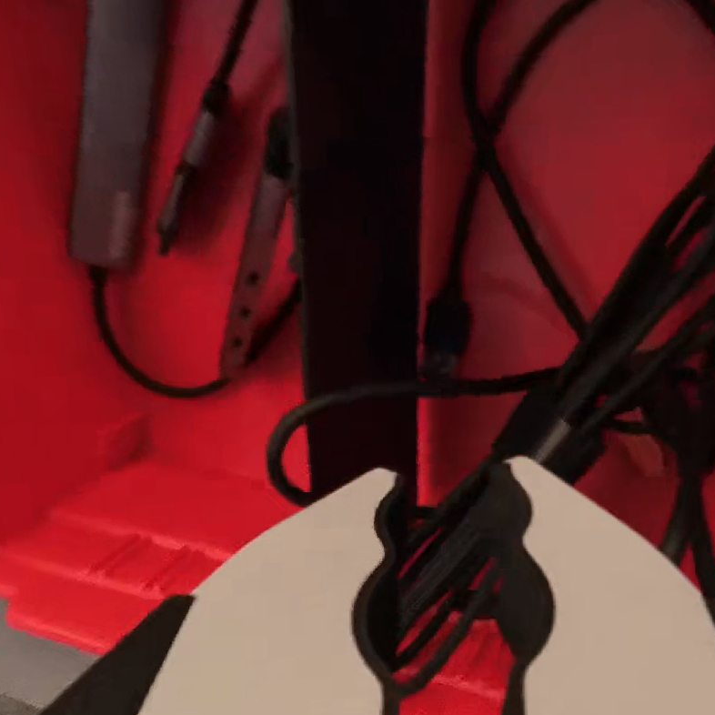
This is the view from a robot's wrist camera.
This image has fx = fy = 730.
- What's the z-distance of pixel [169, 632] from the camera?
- 3.4 in
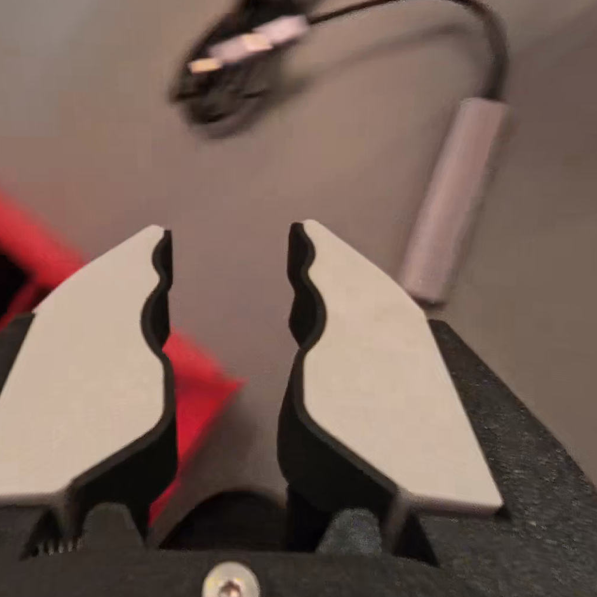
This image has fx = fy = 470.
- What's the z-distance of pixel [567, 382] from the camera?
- 9.3 in
